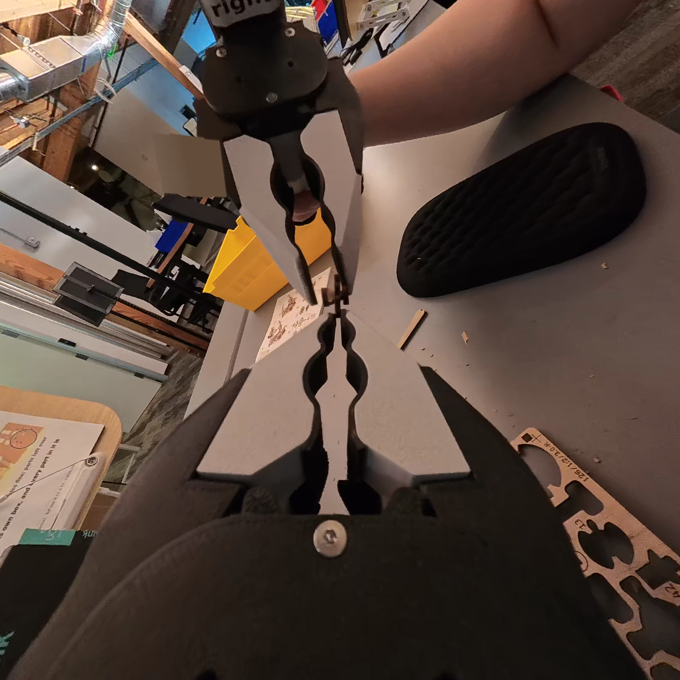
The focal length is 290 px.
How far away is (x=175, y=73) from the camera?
483.6cm

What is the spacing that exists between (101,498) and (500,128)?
9.717ft

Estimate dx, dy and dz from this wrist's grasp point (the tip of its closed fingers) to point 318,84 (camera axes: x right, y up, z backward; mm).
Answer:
(-11, 126, -4)

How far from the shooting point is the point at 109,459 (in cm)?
36.4

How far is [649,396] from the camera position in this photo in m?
0.143

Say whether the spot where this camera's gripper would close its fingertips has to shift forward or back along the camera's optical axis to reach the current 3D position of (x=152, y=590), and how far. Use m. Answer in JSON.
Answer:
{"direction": "back", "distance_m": 0.108}

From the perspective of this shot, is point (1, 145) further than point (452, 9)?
Yes

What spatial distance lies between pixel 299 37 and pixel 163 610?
0.796 feet

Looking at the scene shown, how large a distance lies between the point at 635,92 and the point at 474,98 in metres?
1.303

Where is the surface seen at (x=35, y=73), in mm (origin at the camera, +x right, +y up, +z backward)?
(-3419, 2997, -3208)

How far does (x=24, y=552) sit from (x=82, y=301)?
2.194m

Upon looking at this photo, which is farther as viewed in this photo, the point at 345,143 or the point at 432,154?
the point at 432,154

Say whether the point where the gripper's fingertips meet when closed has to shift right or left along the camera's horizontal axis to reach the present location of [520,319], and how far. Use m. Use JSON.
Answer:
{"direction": "right", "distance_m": 0.130}

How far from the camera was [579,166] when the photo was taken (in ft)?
0.672

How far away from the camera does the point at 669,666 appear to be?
0.101m

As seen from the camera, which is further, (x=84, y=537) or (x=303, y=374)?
(x=84, y=537)

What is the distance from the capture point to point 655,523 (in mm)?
123

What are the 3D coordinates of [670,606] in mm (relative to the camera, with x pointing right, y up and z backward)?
(125, -101, -108)

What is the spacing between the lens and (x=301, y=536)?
0.050m

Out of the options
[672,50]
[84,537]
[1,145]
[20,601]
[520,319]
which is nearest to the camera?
[520,319]

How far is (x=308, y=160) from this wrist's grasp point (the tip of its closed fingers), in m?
0.086

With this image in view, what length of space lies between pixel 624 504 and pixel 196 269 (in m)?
2.758

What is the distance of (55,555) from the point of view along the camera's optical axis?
259mm

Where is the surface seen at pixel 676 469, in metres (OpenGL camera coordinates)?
(0.149, -0.057, -0.126)

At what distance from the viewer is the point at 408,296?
0.296 meters

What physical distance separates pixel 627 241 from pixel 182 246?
2.619 metres

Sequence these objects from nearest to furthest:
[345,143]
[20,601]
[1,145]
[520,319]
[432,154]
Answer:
[345,143] < [520,319] < [20,601] < [432,154] < [1,145]
